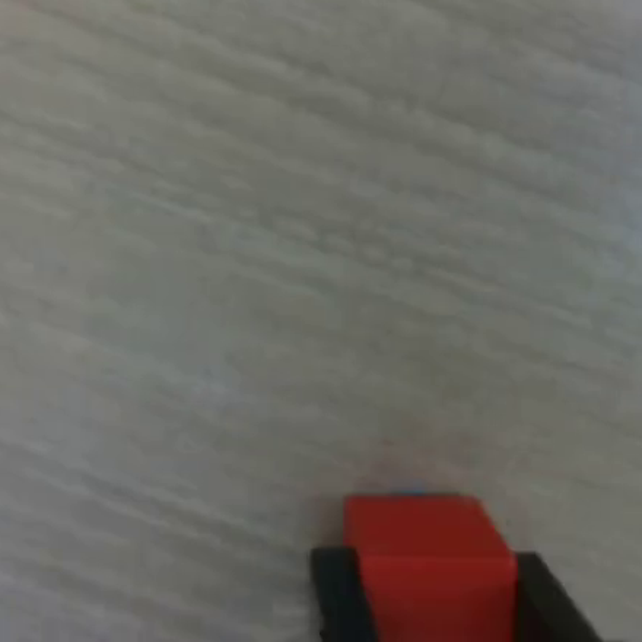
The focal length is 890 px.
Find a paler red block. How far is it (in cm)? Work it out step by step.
Position in the image: (439, 575)
Endpoints: (361, 568), (515, 568)
Size in the image = 515 - 361 = 154 px
Physical size ~ 2.4 cm
Depth = focal length * physical size / size in the image = 890 * 2.4 / 154 = 13.9 cm
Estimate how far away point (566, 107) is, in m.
0.159
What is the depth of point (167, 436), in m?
0.172
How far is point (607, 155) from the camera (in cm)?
16.1
